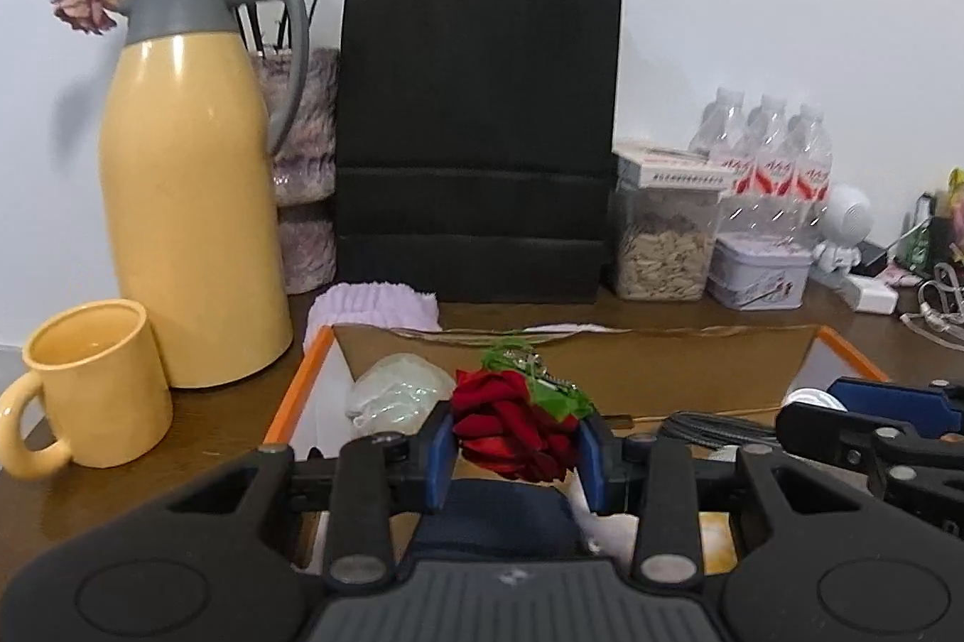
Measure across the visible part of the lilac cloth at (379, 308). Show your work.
Physical size: about 9.6 cm
Edge pixels: (308, 319), (436, 300)
Size in the image = sqrt((436 - 308)^2 + (319 - 300)^2) = 129 px
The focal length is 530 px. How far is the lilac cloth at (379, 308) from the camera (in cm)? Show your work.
Depth = focal length * physical size / size in the image = 530 * 9.6 / 129 = 39.4 cm
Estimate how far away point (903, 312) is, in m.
0.524
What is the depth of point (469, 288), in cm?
50.3
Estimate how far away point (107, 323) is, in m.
0.283
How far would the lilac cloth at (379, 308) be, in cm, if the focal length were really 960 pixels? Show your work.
Depth = focal length * physical size / size in the image = 960 * 9.6 / 129 = 71.4 cm
